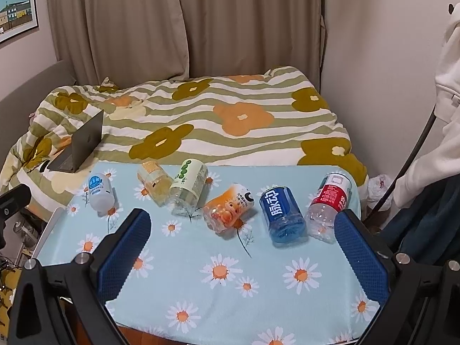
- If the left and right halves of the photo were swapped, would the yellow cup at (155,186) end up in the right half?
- Yes.
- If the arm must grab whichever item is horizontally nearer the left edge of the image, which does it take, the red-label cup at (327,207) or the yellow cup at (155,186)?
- The yellow cup.
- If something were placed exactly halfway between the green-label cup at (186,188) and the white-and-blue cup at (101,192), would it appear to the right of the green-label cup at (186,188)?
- No.
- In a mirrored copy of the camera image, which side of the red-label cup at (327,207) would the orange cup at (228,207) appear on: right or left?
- Right.
